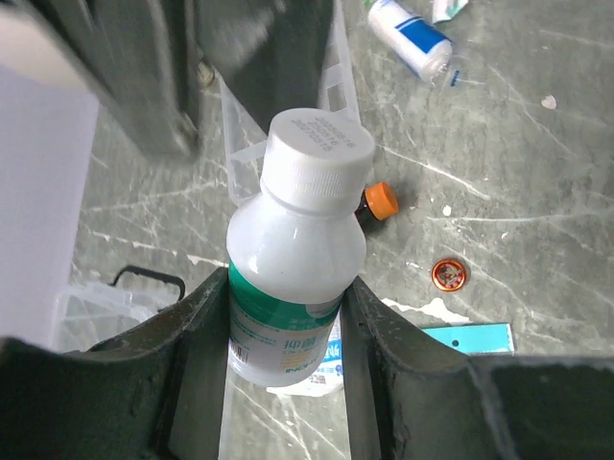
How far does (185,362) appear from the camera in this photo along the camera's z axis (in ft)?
0.267

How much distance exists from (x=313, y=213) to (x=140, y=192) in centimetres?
49.2

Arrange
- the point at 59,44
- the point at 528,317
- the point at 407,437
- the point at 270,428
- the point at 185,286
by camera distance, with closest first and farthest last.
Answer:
the point at 407,437, the point at 59,44, the point at 528,317, the point at 270,428, the point at 185,286

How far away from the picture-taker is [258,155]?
1.369 ft

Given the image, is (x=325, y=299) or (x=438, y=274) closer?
(x=325, y=299)

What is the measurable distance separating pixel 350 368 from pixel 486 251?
20.9 cm

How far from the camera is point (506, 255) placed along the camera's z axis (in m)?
0.279

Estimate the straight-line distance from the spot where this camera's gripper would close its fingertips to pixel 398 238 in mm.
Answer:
192

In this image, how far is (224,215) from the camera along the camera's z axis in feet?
1.429

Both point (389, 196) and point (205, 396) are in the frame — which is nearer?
point (205, 396)

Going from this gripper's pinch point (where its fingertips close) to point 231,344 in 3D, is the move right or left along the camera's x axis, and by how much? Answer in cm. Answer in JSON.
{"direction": "left", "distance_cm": 2.9}

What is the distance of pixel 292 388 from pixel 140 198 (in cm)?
34.1

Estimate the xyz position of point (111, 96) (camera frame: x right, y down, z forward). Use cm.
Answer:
(-4.5, -3.1, 8.6)

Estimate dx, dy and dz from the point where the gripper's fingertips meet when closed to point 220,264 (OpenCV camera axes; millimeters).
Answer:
(-100, 19, 283)

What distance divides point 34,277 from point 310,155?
663mm

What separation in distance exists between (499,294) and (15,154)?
651mm

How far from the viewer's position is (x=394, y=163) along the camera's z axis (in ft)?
1.093

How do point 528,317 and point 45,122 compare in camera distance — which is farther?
point 45,122

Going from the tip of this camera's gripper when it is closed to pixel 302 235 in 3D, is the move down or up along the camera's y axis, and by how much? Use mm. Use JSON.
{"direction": "up", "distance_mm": 18}

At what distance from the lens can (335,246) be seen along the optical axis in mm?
107

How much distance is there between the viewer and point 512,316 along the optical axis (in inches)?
10.73

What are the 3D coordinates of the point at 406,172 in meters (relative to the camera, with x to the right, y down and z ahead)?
(0.087, -0.053, 0.326)

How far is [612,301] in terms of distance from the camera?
244mm

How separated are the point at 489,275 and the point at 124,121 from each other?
274 mm

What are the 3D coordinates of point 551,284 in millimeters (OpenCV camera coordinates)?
(173, 36, 262)

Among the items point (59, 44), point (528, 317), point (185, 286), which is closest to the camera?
point (59, 44)

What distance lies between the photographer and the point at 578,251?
0.838 ft
